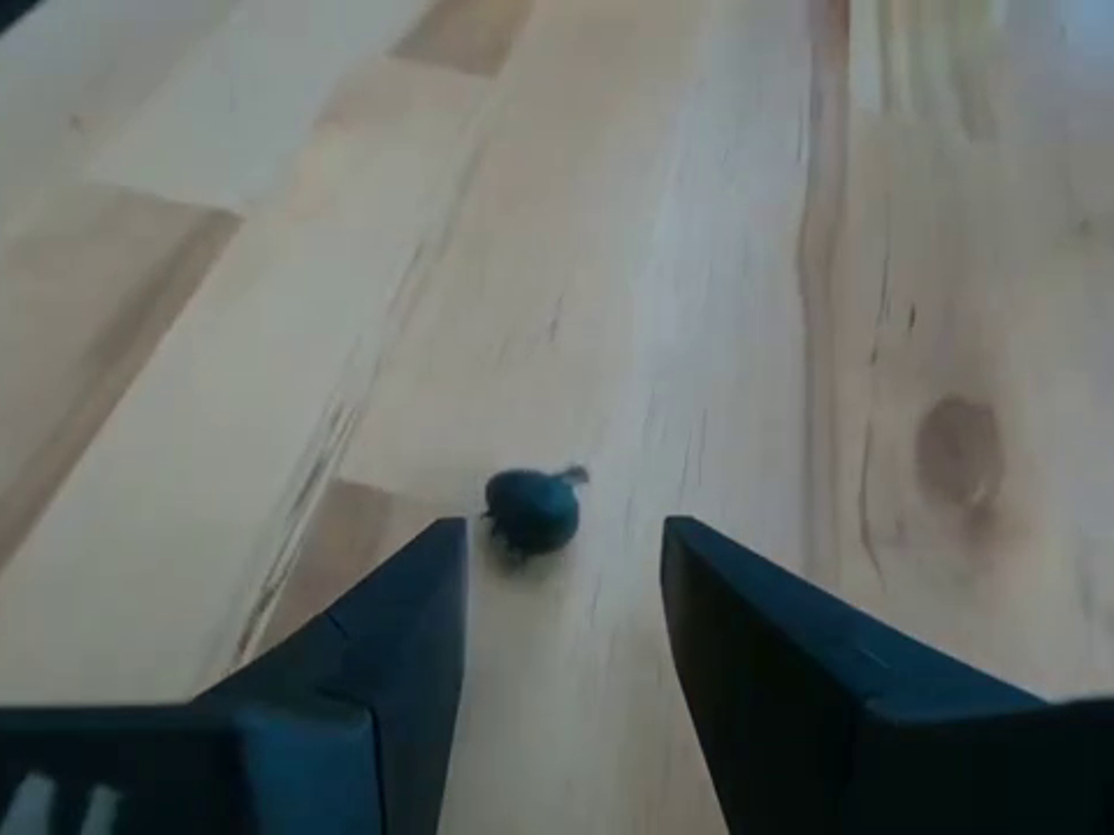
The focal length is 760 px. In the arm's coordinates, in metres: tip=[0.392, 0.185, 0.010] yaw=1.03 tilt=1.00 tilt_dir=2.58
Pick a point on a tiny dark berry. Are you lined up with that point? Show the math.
Tiny dark berry: at (532, 511)
Going straight down, the gripper lands at: (566, 592)
Offset right in the picture: about -0.006 m
Offset up in the picture: about 0.009 m
Picture right, in the arm's axes = (cos(yaw), sin(yaw)) = (cos(1.03), sin(1.03)) = (0.515, 0.857)
Picture up, in the arm's axes = (-sin(yaw), cos(yaw)) = (-0.857, 0.515)
Move = offset right * picture right + offset up * picture up = -0.006 * (0.515, 0.857) + 0.009 * (-0.857, 0.515) = (-0.011, -0.001) m
Goal = tip + move = (0.392, 0.185) + (-0.011, -0.001) = (0.381, 0.184) m
Length of the move = sqrt((-0.011)^2 + (-0.001)^2) = 0.011 m
Lined up (within 0.02 m)? 0.011 < 0.02, so yes
